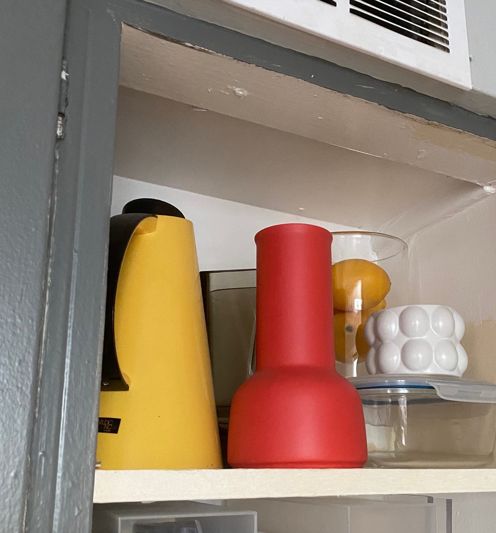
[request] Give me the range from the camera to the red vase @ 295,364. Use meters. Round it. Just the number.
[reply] 0.89
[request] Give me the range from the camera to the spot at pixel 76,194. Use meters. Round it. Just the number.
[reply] 0.80
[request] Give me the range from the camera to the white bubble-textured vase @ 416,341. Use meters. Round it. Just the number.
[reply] 1.01
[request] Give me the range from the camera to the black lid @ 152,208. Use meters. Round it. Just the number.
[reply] 0.99
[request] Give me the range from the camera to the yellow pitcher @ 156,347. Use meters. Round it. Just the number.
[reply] 0.89
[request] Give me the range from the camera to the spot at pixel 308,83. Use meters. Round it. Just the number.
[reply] 0.93
